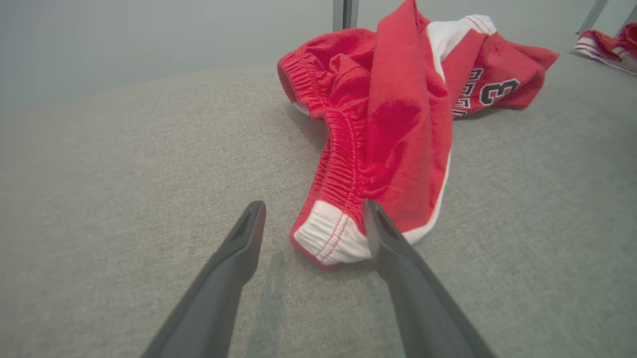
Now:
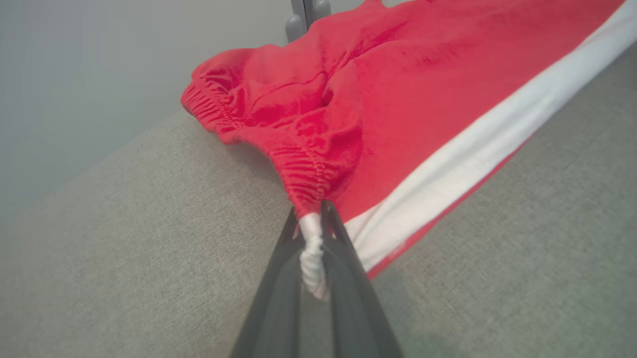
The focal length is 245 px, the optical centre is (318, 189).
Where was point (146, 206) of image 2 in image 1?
[229, 76]
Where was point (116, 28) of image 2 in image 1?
[242, 30]
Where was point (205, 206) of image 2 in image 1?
[259, 79]
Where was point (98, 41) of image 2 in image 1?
[229, 34]
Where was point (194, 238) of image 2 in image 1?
[248, 86]
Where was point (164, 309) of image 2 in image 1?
[221, 101]
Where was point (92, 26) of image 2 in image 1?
[230, 24]
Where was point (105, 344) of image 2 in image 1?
[186, 107]
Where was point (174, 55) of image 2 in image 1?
[270, 58]
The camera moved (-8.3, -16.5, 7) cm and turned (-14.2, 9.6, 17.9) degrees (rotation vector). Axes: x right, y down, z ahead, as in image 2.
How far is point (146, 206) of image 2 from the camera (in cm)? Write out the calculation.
In image 1: (229, 76)
Lens distortion: small
With the camera's turn undone = (229, 76) rotated by (14.2, -9.6, -17.9) degrees = (109, 27)
Parallax in y = 27 - 206 = -179 px
Pixels from centre = 27 - 189 = -162 px
Depth = (focal length * move down - pixels from centre * move ahead) / parallax = (245 * (-16.5) - (-162) * 7) / (-179) = (-4042.5 - (-1134)) / (-179) = -2908.5 / (-179) = 16.2 cm
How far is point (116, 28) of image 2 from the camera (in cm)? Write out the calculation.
In image 1: (242, 30)
Lens distortion: too large to triangulate
Estimated depth: about 34.0 cm
